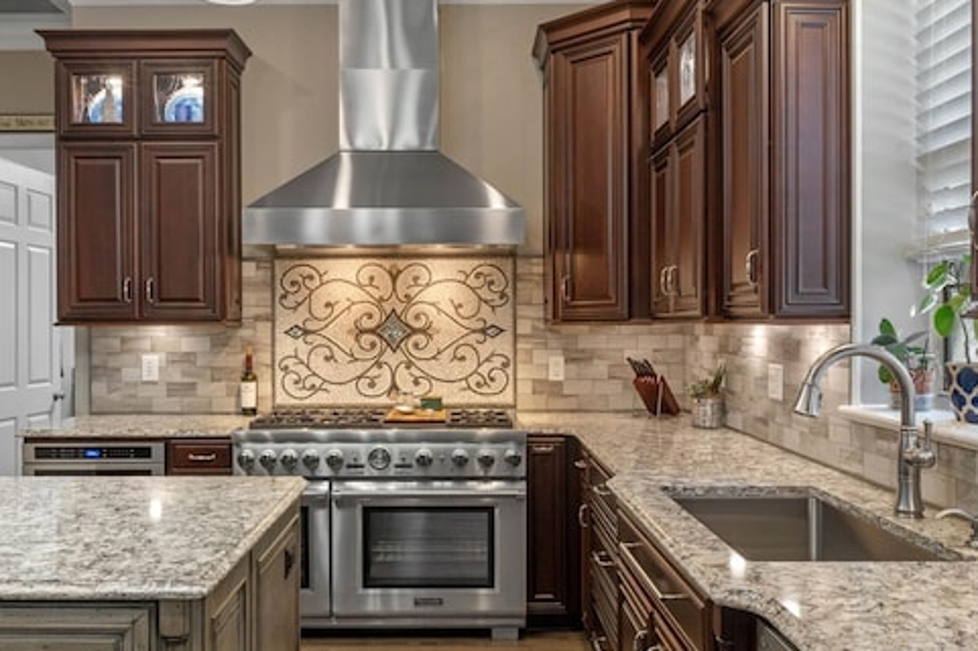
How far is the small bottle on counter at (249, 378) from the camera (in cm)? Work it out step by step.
Endpoints: (248, 349), (248, 415)
Actual span ≈ 31.9 cm
Span in pixels = 415 − 349 = 66 px
Focal length ≈ 850 px
Distance from the camera = focal length × actual span / span in pixels = 850 × 31.9 / 66 = 410.8 cm
